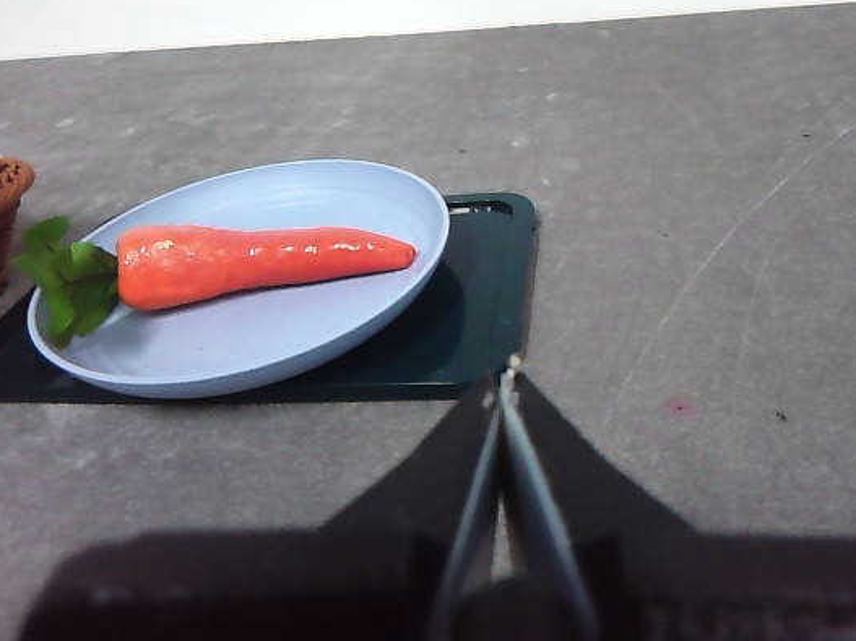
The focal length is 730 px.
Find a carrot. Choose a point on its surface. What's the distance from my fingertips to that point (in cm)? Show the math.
Where the fingertips would meet: at (507, 425), depth ≈ 12.3 cm
Carrot: at (169, 263), depth ≈ 33.6 cm
Forward = object depth − fingertip depth = 33.6 − 12.3 = 21.3 cm
Right of the fingertips ≈ -15.2 cm
Down from the fingertips ≈ -2.3 cm
Total distance = √(forward² + right² + down²) = √(21.3² + (-15.2)² + (-2.3)²) = 26.3 cm
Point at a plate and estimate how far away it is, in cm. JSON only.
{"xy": [237, 341], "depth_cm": 33.3}
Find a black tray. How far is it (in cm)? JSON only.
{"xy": [458, 333], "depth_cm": 32.6}
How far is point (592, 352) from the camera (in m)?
0.314
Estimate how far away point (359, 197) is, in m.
0.413
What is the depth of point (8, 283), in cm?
40.7
